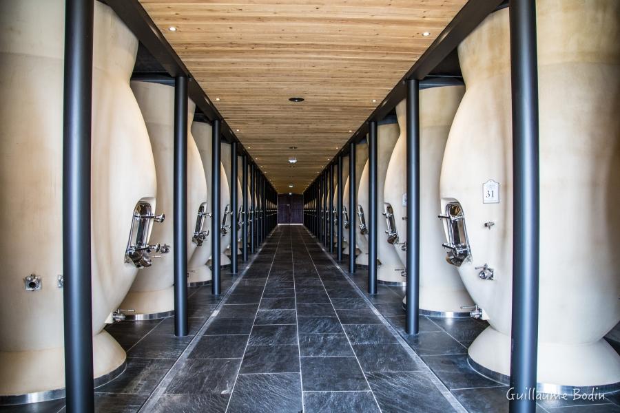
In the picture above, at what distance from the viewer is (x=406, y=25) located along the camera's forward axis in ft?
10.3

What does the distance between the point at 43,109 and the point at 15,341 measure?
1.52 metres

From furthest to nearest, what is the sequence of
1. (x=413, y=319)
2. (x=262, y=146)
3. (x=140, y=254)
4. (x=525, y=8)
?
(x=262, y=146)
(x=413, y=319)
(x=140, y=254)
(x=525, y=8)

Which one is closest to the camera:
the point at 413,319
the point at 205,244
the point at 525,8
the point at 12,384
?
the point at 525,8

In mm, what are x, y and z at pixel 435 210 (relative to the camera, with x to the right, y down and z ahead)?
(1472, 44, 4508)

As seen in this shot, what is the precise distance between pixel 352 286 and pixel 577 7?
15.7 ft

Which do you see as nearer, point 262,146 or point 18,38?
point 18,38

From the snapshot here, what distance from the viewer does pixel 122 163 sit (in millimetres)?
2838

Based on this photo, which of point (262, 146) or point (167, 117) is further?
point (262, 146)

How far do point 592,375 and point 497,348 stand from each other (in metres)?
0.59

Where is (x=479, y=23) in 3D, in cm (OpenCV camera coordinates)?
(130, -141, 297)

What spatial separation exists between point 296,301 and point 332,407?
2.86 meters

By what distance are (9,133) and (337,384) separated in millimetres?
2721

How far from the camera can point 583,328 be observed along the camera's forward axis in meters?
2.59

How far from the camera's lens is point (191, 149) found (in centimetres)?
482

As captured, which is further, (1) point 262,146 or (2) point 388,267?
(1) point 262,146

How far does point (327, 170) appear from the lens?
13062mm

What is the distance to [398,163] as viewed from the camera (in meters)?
4.91

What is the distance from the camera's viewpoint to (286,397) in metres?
2.56

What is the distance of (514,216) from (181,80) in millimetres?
3289

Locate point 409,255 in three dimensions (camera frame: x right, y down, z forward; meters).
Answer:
(1.01, 0.49, 3.90)

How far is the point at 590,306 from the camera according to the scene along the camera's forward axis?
252cm

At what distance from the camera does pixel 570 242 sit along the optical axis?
248cm
